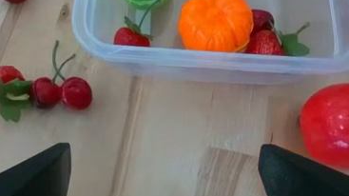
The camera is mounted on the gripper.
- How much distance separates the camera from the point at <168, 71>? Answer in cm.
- 23.8 centimetres
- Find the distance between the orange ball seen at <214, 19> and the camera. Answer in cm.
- 21.3 centimetres
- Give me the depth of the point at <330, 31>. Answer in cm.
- 20.2 centimetres
